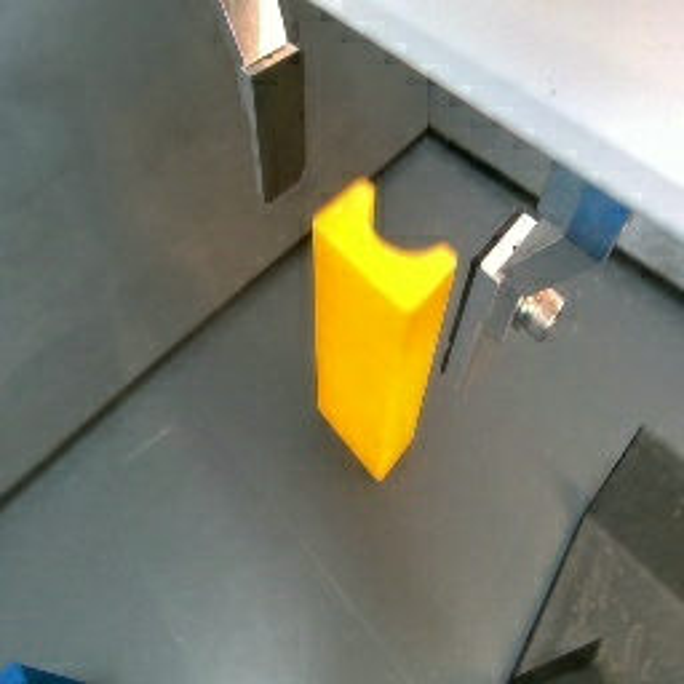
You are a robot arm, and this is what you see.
The spot at pixel (257, 492): less than 30 cm from camera? (yes/no) Answer: Yes
Give the depth of the spot at pixel (321, 546) relative to the camera. Answer: 20.0 cm
Can you measure the spot at pixel (530, 247) to the spot at pixel (321, 546)? Answer: 14.5 cm
Can you tell how much farther the camera is from the spot at pixel (191, 185) than from the spot at pixel (191, 530)? Answer: 4.2 cm
Which object, the spot at pixel (530, 247) or the spot at pixel (313, 426), has more distance to the camera? Answer: The spot at pixel (313, 426)
